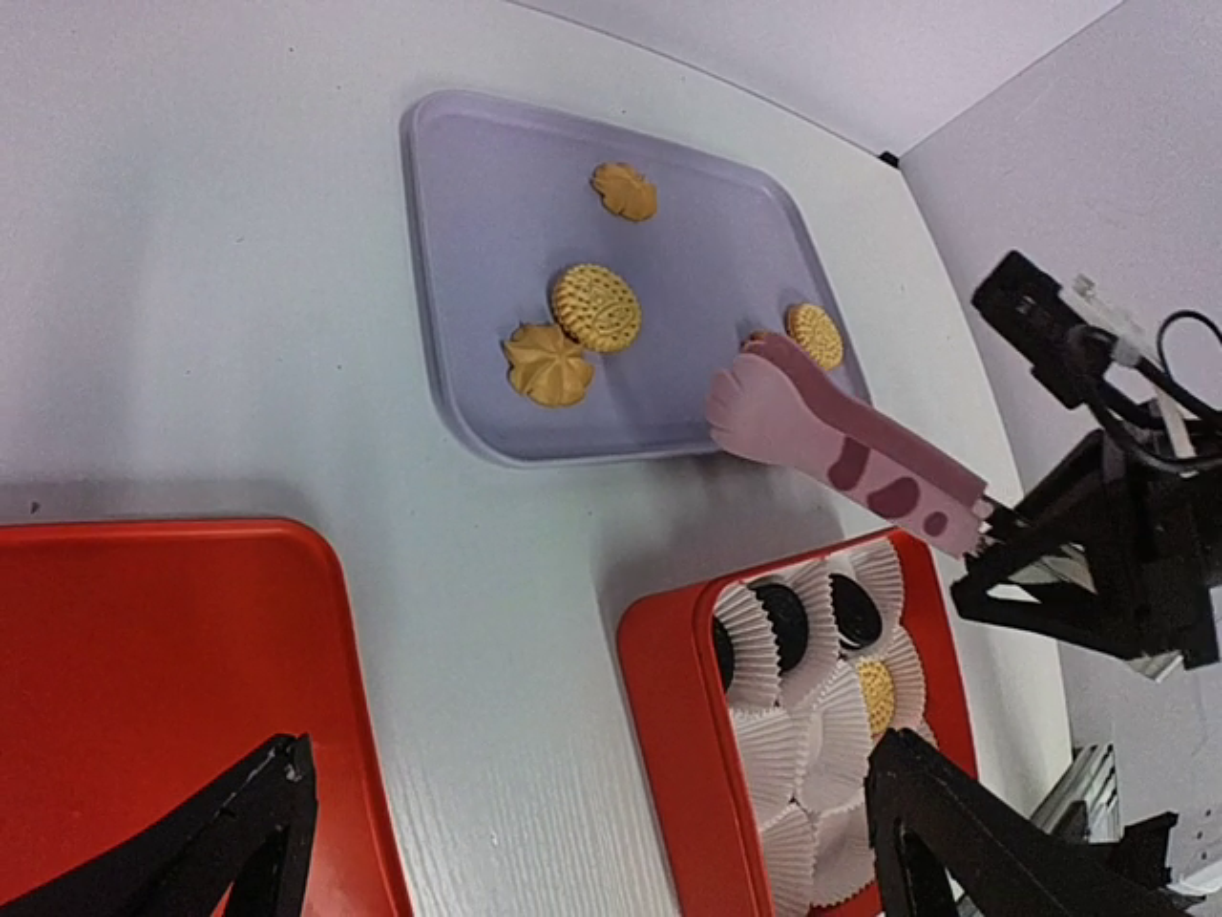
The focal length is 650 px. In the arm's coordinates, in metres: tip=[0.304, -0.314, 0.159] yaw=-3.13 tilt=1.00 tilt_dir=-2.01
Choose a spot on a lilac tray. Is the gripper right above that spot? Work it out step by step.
Lilac tray: at (503, 201)
Going straight down, the gripper lands at: (367, 737)
Error right in the picture ≈ 0.037 m
Error up in the picture ≈ 0.261 m
Picture right, in the arm's axes = (cos(yaw), sin(yaw)) = (cos(-3.13), sin(-3.13)) = (-1.000, -0.012)
Picture up, in the arm's axes = (-sin(yaw), cos(yaw)) = (0.012, -1.000)
Move = error right · picture right + error up · picture up = 0.037 · (-1.000, -0.012) + 0.261 · (0.012, -1.000) = (-0.034, -0.261) m
New position = tip + move = (0.304, -0.314) + (-0.034, -0.261) = (0.270, -0.575) m
Distance to move = √((-0.034)² + (-0.261)²) = 0.263 m
Lined up (within 0.02 m)? 0.263 ≥ 0.02, so no
